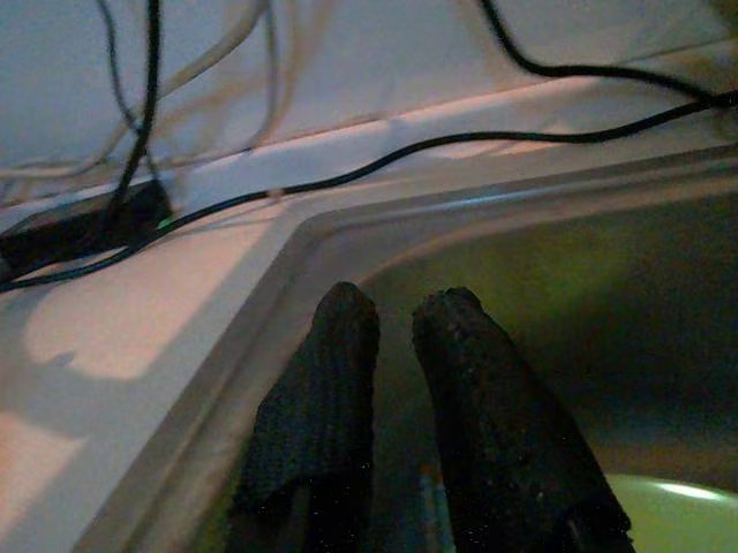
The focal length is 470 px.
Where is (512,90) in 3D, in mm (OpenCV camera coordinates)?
(95, -118, 294)

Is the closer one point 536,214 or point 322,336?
point 322,336

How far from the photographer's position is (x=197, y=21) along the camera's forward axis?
0.962ft

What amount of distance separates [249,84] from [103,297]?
17.4 centimetres

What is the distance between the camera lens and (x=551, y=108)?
28.8 cm

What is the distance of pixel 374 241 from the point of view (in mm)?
253

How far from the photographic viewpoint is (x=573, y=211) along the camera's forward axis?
0.232m

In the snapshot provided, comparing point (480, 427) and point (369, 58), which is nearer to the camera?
point (480, 427)

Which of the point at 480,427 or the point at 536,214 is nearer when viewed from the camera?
the point at 480,427

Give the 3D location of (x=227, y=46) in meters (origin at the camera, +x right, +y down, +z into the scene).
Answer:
(-0.089, -0.147, 0.298)

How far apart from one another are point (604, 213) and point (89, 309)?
0.980 feet

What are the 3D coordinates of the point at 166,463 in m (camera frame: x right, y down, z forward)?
(-0.065, 0.062, 0.151)

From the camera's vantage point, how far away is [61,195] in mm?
403

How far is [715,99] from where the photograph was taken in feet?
0.840

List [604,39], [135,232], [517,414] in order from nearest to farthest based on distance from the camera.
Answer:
[517,414] < [604,39] < [135,232]

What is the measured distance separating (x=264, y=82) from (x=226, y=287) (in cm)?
15.6

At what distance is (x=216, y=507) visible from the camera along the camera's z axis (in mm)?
142

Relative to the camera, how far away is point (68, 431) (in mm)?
187

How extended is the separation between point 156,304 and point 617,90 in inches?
11.81

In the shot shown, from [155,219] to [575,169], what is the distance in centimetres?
30.5

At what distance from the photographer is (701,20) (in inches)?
10.14

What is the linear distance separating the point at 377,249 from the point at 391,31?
0.147 m

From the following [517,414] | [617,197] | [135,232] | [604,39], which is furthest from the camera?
[135,232]
